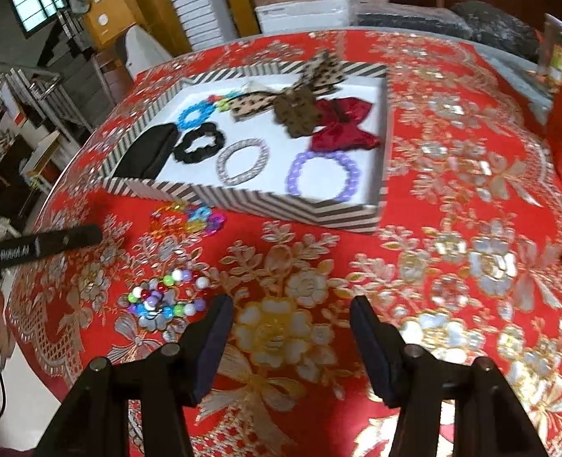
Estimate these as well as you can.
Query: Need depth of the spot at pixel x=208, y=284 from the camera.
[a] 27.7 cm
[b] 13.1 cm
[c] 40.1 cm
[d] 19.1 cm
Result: d
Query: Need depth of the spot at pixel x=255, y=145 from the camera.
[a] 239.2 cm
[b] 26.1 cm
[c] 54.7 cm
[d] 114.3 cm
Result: b
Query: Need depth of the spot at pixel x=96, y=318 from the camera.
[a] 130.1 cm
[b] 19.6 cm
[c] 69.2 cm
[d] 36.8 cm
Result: b
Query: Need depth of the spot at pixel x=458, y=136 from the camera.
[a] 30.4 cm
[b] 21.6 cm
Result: b
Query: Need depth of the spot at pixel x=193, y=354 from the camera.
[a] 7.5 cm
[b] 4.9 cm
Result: a
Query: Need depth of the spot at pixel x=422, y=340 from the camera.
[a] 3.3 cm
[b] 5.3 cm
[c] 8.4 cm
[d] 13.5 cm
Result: d
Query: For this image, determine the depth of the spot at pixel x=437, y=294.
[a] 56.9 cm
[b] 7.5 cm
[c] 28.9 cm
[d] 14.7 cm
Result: d
